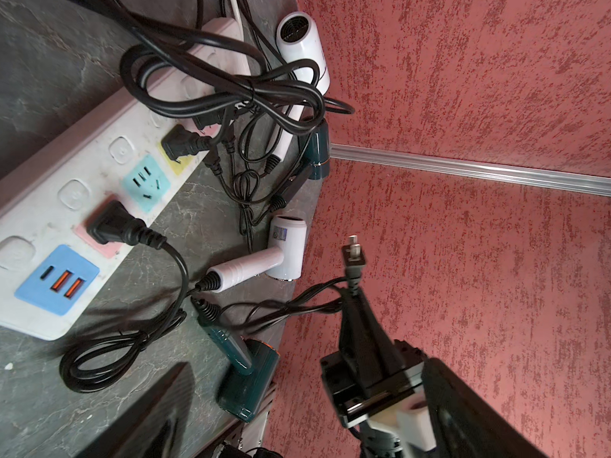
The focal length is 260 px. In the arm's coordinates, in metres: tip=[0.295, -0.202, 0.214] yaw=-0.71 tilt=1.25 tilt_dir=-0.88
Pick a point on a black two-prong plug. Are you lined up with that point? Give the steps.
Black two-prong plug: pixel (114, 226)
Going straight down, the gripper lands at: (9, 264)
Gap right in the image ≈ 0.048 m
Gap up in the image ≈ -0.006 m (measured parallel to the ground, though from here the point appears above the landing spot)
Image right, in the arm's axes = (cos(yaw), sin(yaw)) = (cos(-0.71), sin(-0.71)) = (0.758, -0.652)
Image up, in the arm's axes = (-sin(yaw), cos(yaw)) = (0.652, 0.758)
Move = gap right × image right + gap up × image up = 0.048 × (0.758, -0.652) + (-0.006) × (0.652, 0.758) = (0.032, -0.036) m
New position = tip + move = (0.295, -0.202) + (0.032, -0.036) = (0.327, -0.238) m
Length of the move = √(0.032² + (-0.036)²) = 0.048 m
Lined up (within 0.02 m)? 0.048 ≥ 0.02, so no
